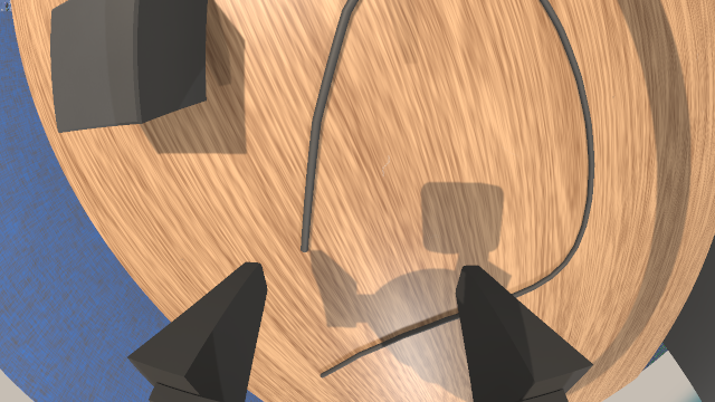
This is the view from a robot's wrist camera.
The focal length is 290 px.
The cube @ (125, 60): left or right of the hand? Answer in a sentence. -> To bring the tool in line with the cube @ (125, 60), nudge it left.
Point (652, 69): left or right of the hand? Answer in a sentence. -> To bring the tool in line with point (652, 69), nudge it right.
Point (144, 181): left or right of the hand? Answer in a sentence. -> To bring the tool in line with point (144, 181), nudge it left.
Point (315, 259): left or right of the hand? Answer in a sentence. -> To bring the tool in line with point (315, 259), nudge it left.
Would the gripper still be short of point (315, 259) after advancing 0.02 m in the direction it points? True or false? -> True.
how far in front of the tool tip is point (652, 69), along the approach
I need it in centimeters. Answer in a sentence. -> Only counting the approach direction, point (652, 69) is forward of the fingertip plane by 5.5 cm.
